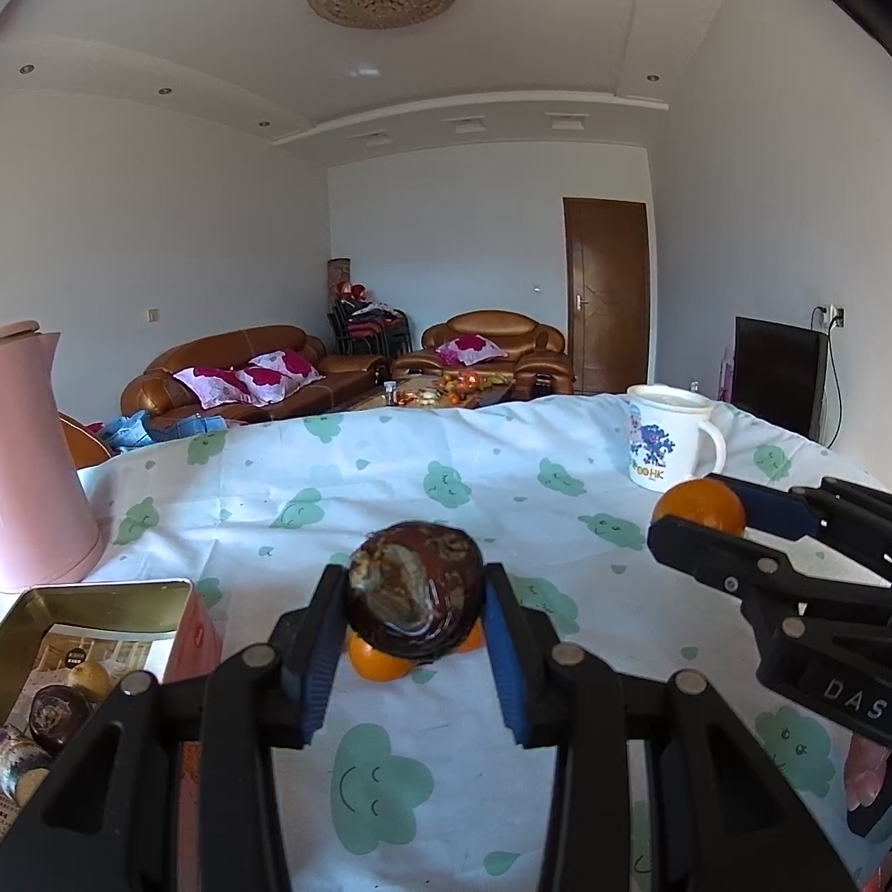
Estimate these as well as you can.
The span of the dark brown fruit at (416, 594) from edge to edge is 1.4 inches.
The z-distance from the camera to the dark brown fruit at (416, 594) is 4.0 inches.
